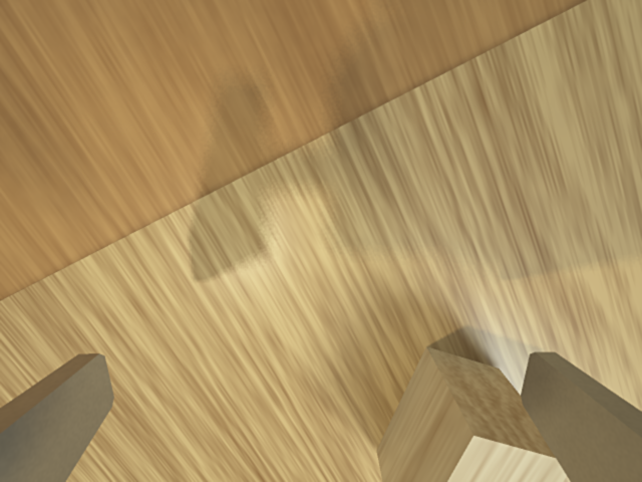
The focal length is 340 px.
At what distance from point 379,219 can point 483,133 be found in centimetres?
4.3

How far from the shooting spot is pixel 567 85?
0.353ft

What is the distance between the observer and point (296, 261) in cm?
12.3

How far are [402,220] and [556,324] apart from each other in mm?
74

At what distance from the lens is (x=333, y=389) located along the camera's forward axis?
0.138 metres

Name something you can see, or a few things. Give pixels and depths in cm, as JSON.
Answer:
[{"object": "block", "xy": [463, 428], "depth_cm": 9.8}]

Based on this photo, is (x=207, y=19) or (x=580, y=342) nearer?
(x=207, y=19)

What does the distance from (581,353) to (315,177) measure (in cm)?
12.5

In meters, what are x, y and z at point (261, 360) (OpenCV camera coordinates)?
(-0.023, 0.047, 0.134)

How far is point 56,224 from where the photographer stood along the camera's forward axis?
119mm

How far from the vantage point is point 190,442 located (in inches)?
5.70

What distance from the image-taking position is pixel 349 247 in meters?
0.122

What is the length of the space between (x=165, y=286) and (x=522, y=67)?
139 mm

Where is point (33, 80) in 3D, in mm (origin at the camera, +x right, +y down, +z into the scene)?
(-89, -50, 106)

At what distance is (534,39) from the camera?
10.4 cm

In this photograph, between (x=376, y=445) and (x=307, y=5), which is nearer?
(x=307, y=5)

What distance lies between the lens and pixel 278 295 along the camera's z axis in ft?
0.415

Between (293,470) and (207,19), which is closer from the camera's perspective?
(207,19)
